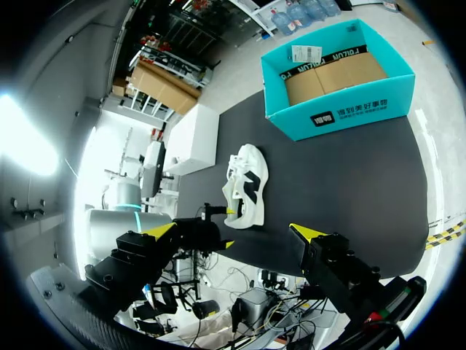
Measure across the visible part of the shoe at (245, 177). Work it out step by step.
Real size ~ 27.5 cm
Edge pixels: (240, 228), (249, 144)
Size in pixels = sqrt((249 - 240)**2 + (228 - 144)**2) = 84 px
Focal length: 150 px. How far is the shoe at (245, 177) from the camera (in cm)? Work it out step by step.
Depth = focal length * real size / size in pixels = 150 * 27.5 / 84 = 49.1 cm
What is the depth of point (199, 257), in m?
1.891
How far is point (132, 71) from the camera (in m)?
3.136
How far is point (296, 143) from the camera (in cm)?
44.9
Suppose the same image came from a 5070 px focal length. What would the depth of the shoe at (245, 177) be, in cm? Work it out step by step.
Depth = focal length * real size / size in pixels = 5070 * 27.5 / 84 = 1659.8 cm
